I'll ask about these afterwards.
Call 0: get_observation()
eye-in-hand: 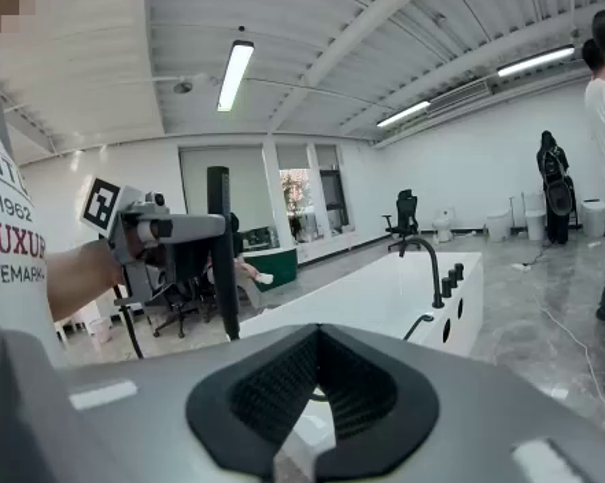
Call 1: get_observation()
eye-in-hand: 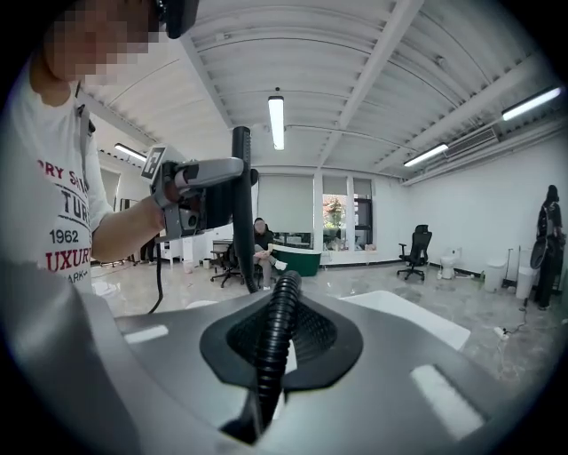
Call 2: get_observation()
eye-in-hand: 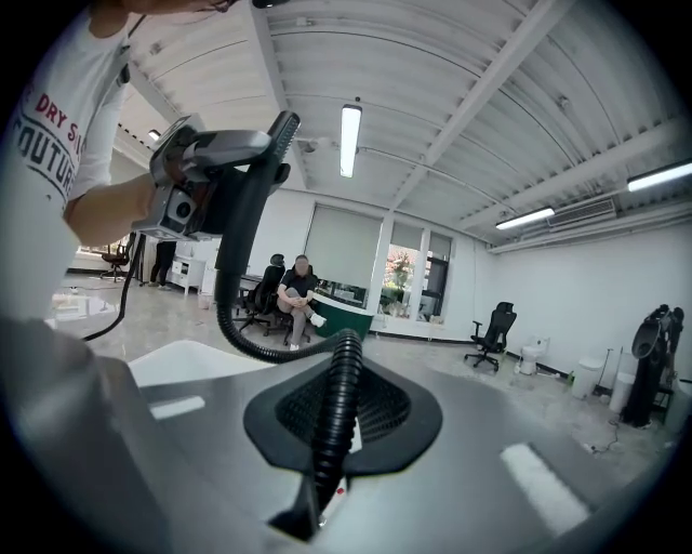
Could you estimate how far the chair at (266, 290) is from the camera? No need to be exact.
207 cm
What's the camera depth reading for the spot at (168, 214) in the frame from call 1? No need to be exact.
16 cm
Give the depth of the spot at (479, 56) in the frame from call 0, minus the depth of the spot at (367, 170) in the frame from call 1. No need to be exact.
-185 cm
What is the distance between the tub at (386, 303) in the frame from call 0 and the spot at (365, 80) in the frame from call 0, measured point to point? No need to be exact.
308 cm
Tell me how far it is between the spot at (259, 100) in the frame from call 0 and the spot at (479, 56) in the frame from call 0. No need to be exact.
322 cm
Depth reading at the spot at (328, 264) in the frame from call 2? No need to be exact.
337 cm
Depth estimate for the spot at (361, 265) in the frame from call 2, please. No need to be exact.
342 cm
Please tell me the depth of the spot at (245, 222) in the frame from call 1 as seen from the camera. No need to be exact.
18 cm
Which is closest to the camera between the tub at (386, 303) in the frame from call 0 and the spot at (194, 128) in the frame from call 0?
the tub at (386, 303) in the frame from call 0
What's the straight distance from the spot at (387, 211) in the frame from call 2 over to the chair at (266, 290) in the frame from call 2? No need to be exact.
287 cm
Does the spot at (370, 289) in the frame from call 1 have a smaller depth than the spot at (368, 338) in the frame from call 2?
yes
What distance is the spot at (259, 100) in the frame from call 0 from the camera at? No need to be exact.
274 cm
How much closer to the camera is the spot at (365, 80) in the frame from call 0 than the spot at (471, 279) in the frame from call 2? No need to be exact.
95 cm
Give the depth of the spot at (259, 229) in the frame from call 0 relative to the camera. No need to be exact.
393 cm
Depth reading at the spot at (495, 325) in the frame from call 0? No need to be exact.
108 cm
